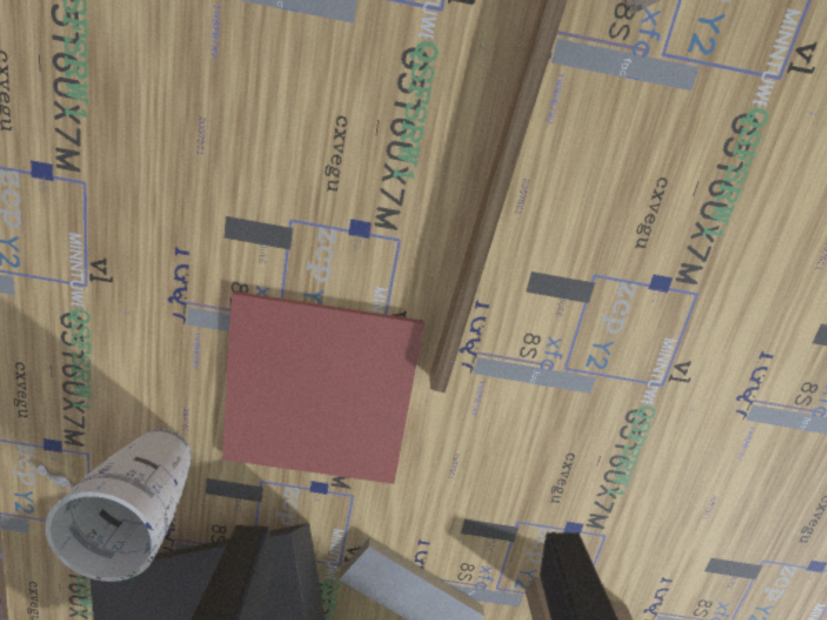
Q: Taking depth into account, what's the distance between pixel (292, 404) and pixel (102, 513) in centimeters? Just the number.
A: 11.9
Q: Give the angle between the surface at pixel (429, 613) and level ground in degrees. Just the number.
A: 0
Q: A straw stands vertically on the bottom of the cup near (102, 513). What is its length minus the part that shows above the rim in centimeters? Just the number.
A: 7.0
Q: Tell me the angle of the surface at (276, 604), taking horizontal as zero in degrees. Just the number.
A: 31
